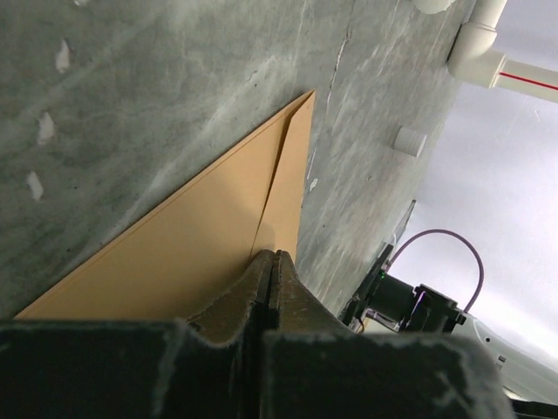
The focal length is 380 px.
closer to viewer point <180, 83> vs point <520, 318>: point <180, 83>
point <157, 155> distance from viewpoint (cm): 8
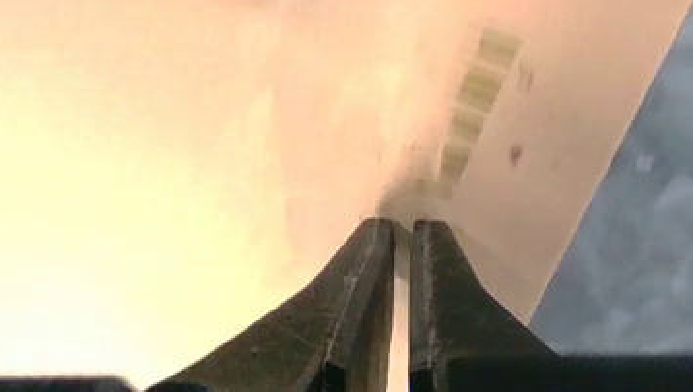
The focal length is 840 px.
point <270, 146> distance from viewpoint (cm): 15
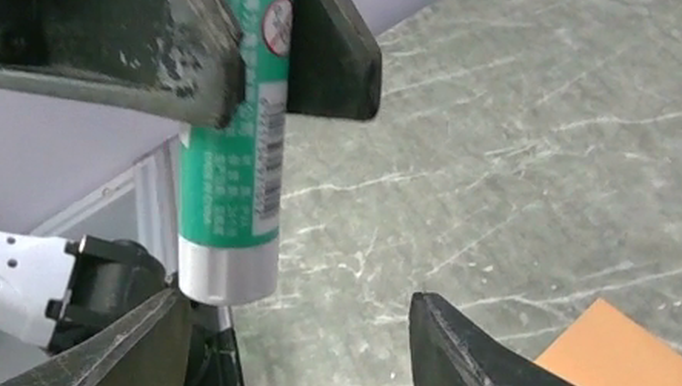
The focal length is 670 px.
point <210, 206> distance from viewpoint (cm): 12
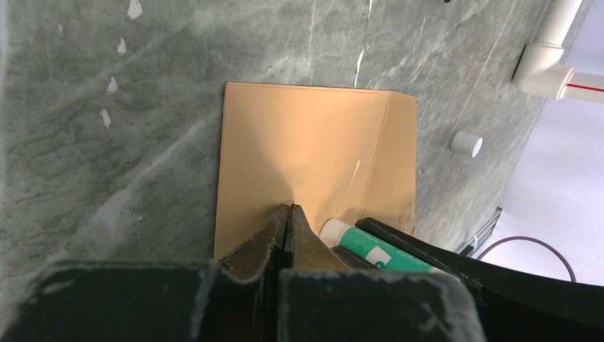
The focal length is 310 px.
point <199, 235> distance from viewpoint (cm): 12
